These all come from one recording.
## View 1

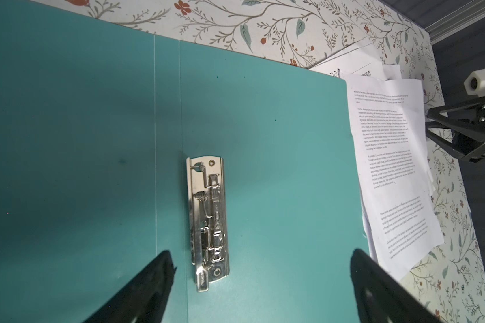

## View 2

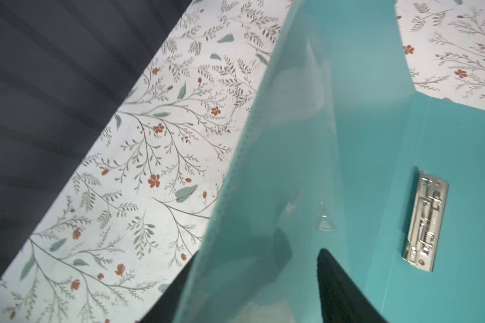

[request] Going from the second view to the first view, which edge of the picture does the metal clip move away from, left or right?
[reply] Right.
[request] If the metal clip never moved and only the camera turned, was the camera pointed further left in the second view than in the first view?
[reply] Yes.
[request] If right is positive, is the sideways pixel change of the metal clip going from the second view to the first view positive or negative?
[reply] Negative.
